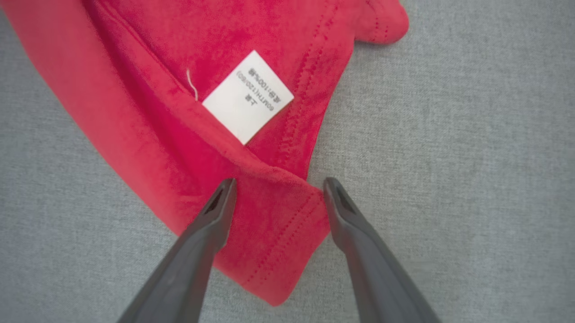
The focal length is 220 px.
Question: Measure the width of the white care label at column 250, row 97 from the image. In metres, please.
Answer: 0.032 m

Question: If I'm looking through this camera, how far away is the white care label at column 250, row 97 in metres?
Answer: 0.096 m

Question: At what distance from the camera does the red garment at column 112, row 48 appear in metres?
Answer: 0.101 m

